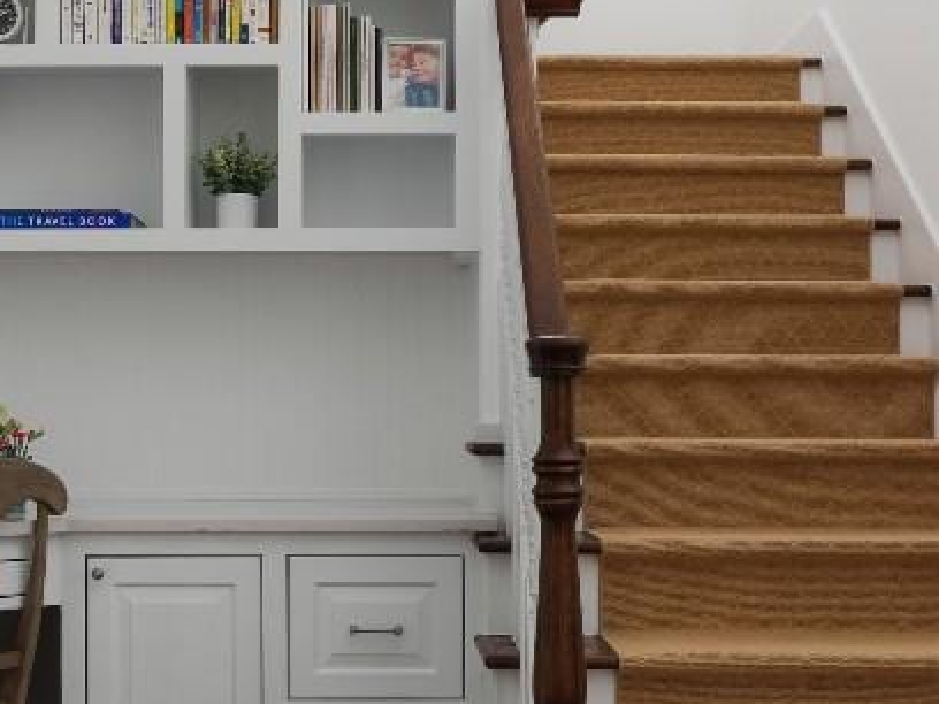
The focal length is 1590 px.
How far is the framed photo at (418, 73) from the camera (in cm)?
367.8
